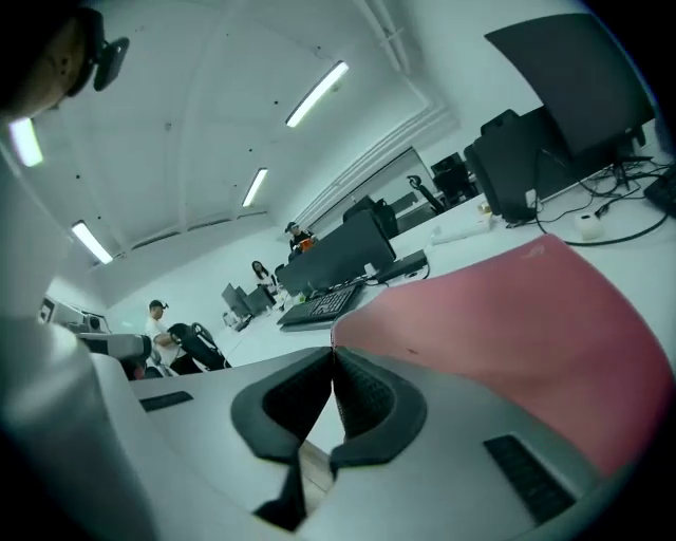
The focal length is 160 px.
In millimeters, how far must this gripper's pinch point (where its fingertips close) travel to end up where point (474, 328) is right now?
230

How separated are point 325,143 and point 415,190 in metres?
2.26

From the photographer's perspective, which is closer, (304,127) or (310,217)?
(304,127)

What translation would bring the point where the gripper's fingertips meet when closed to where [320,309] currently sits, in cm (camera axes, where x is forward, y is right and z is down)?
(43.5, -4.5, 9.1)

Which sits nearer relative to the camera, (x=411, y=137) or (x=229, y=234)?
(x=411, y=137)

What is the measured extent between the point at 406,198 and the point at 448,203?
3.641 ft

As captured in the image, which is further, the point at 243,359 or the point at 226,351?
the point at 226,351

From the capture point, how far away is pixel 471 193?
5.831 ft

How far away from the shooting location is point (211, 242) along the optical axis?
3586 millimetres

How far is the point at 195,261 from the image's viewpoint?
10.352 ft

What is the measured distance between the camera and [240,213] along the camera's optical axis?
4384mm

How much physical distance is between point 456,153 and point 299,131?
3067 mm

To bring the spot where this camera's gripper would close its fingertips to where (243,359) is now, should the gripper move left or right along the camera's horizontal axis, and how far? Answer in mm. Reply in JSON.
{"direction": "left", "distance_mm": 427}

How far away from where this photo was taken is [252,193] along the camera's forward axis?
3.10 metres

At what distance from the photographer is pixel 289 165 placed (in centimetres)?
373.1

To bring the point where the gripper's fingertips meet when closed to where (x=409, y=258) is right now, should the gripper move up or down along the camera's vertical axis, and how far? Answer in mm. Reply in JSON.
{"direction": "up", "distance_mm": 85}

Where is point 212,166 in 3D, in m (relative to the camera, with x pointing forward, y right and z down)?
(2.312, -2.348, -1.938)

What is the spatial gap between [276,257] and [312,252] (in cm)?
434.3

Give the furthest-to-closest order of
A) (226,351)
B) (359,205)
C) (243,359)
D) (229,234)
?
(229,234) > (359,205) > (226,351) > (243,359)

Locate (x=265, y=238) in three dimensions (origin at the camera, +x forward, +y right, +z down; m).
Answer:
(4.793, -2.212, -0.927)

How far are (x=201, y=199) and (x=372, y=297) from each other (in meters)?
4.28

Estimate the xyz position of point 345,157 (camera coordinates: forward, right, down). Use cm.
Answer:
(312.7, 22.9, -241.8)

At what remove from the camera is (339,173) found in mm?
2923

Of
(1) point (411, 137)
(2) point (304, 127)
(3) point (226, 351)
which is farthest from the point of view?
(2) point (304, 127)

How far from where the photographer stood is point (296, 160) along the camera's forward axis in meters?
3.63

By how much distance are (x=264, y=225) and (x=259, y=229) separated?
0.28 m

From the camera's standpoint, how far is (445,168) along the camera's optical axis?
1.78m
